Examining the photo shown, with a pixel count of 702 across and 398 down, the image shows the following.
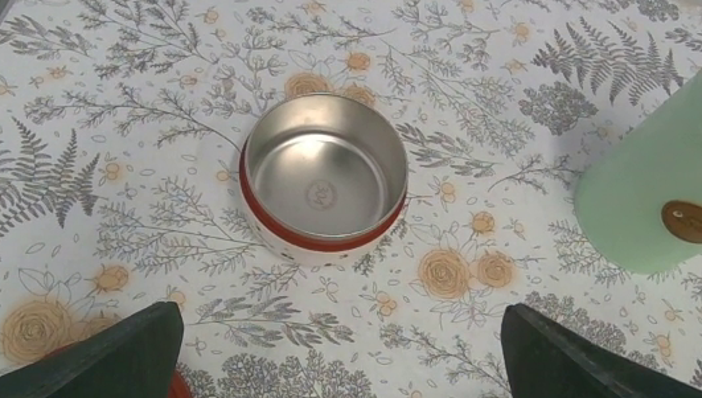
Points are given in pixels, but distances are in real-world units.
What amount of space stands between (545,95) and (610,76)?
0.078 m

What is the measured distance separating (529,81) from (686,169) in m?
0.190

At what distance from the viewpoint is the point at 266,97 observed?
1.514ft

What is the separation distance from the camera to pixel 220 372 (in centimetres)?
36.1

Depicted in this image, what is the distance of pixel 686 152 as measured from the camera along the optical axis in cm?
35.3

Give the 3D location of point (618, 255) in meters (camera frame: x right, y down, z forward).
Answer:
(0.209, 0.045, 0.441)

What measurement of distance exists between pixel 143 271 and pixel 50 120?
0.138 meters

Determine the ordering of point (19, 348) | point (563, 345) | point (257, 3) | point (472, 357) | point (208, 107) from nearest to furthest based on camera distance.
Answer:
point (563, 345), point (19, 348), point (472, 357), point (208, 107), point (257, 3)

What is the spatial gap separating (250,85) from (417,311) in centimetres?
22.2

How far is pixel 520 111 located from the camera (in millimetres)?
501

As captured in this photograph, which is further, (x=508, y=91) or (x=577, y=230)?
(x=508, y=91)

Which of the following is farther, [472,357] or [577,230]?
[577,230]

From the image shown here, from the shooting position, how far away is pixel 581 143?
19.57 inches

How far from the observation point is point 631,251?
43.0cm

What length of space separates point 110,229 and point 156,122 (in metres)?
0.092

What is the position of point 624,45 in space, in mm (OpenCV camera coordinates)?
(266, -148, 560)

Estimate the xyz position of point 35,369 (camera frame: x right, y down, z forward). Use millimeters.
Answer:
(-54, 29, 94)

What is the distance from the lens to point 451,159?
0.466 meters

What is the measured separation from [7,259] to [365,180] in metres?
0.252

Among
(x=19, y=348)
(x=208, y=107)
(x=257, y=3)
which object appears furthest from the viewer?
(x=257, y=3)

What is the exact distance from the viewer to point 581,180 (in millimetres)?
472

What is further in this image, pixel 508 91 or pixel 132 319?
pixel 508 91

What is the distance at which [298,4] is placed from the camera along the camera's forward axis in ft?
1.675
